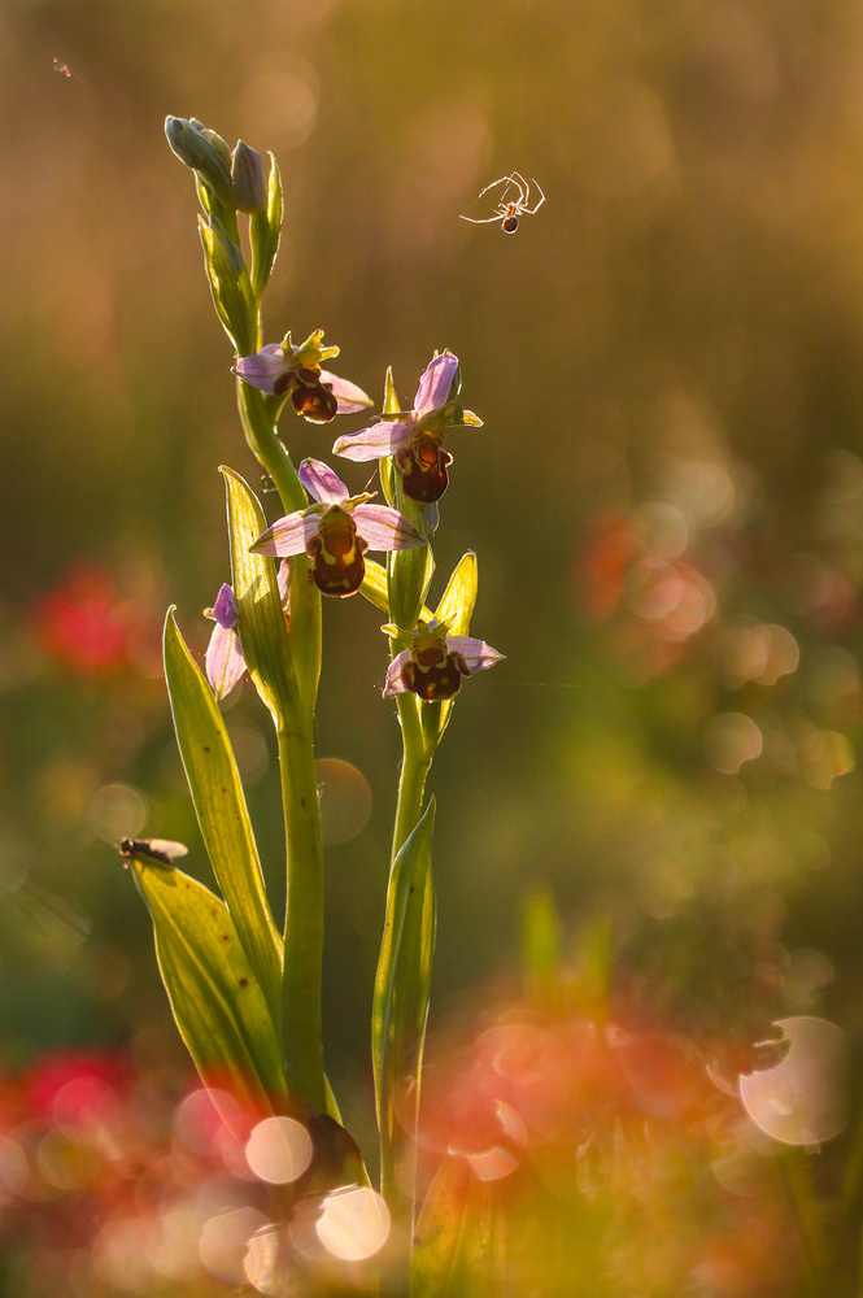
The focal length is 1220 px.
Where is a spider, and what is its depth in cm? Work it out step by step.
Position in the image: (510, 208)
Opposite edges: (475, 225), (537, 183)
Size in pixels = √((537 - 475)² + (225 - 183)²) = 75 px
Real size ≈ 1.3 cm
Depth = focal length × real size / size in pixels = 1220 × 1.3 / 75 = 21.1 cm
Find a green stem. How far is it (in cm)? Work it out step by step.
Position in the image: (295, 785)
Opposite edges: (253, 391), (316, 1107)
Size in pixels = √((316 - 253)² + (1107 - 391)²) = 719 px
Real size ≈ 10.4 cm
Depth = focal length × real size / size in pixels = 1220 × 10.4 / 719 = 17.6 cm
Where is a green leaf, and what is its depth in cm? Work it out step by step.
Position in the image: (223, 811)
Opposite edges: (169, 613), (274, 1018)
Size in pixels = √((274 - 169)² + (1018 - 613)²) = 418 px
Real size ≈ 6.3 cm
Depth = focal length × real size / size in pixels = 1220 × 6.3 / 418 = 18.4 cm
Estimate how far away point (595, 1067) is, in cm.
18.6
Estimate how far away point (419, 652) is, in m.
0.174
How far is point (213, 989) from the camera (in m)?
0.181
